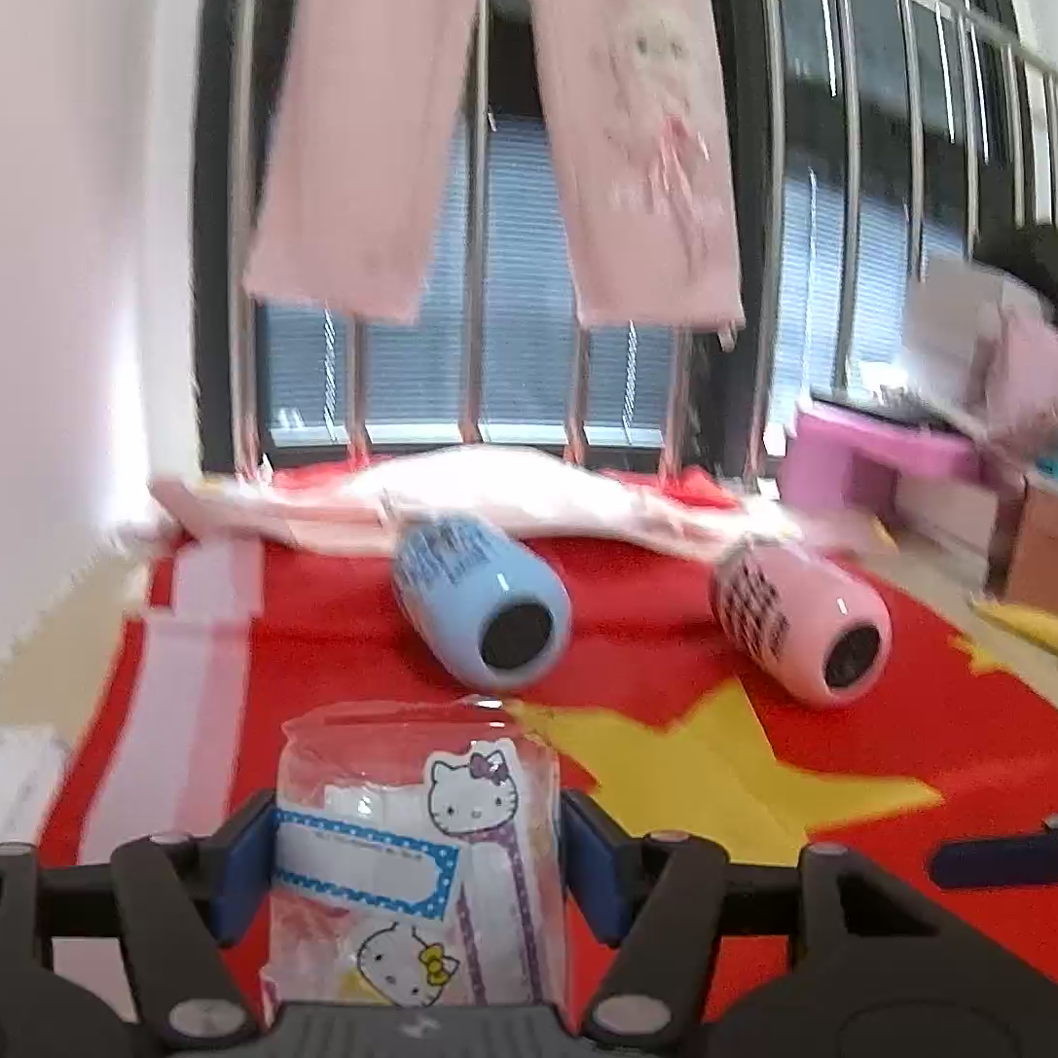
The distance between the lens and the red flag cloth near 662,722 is 37.8 cm.
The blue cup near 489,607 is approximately 7.7 cm in width.
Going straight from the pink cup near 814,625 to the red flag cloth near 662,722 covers 10.4 cm.
